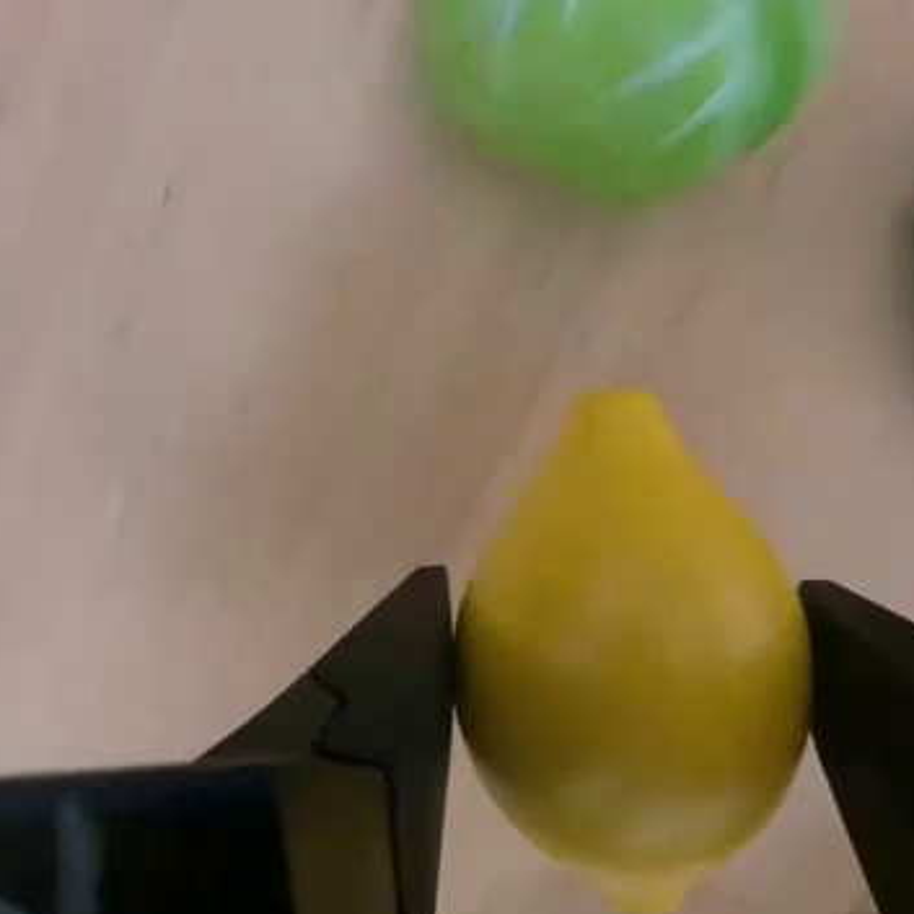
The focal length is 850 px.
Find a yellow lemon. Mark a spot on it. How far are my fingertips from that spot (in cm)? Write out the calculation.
Where the fingertips would meet: at (636, 619), depth ≈ 10.9 cm
Yellow lemon: at (635, 664), depth ≈ 8.6 cm
Ahead = object depth − fingertip depth = 8.6 − 10.9 = -2.3 cm
Right of the fingertips ≈ -0.2 cm
Down from the fingertips ≈ 0.1 cm
Distance = √(ahead² + right² + down²) = √((-2.3)² + (-0.2)² + 0.1²) = 2.3 cm
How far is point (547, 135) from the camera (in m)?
0.099
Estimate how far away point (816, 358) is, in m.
0.150
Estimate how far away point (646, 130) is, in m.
0.097
